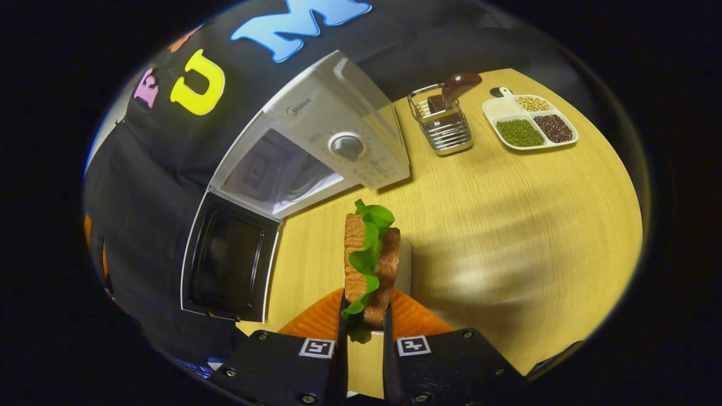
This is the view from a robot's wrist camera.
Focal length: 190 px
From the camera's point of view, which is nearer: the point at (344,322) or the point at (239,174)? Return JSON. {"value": "point at (344,322)"}
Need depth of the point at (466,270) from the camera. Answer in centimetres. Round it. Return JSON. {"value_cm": 20}
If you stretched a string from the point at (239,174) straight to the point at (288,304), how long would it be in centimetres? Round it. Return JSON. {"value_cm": 37}
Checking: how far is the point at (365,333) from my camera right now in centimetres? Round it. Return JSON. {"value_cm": 10}
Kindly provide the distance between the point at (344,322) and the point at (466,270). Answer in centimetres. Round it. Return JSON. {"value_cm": 18}
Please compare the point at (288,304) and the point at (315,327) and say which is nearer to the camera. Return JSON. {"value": "point at (315,327)"}
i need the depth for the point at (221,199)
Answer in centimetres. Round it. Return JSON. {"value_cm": 39}
